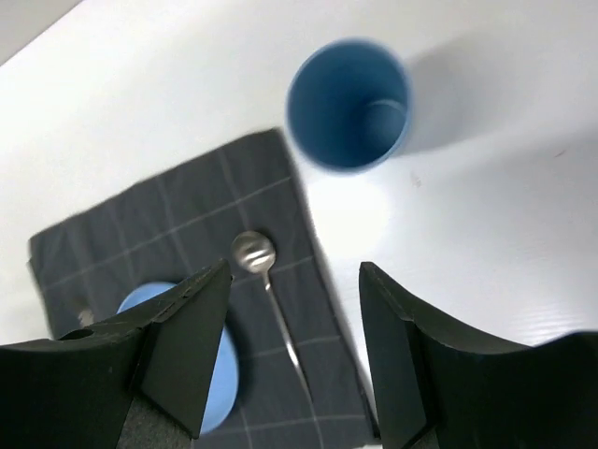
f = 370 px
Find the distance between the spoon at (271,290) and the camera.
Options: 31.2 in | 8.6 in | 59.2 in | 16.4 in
16.4 in
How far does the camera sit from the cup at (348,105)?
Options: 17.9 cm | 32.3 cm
32.3 cm
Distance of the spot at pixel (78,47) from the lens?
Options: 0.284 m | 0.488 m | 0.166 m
0.488 m
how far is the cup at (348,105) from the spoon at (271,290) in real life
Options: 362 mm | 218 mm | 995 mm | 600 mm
218 mm
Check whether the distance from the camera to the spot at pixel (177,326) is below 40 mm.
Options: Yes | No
No
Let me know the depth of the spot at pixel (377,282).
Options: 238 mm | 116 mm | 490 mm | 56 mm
116 mm
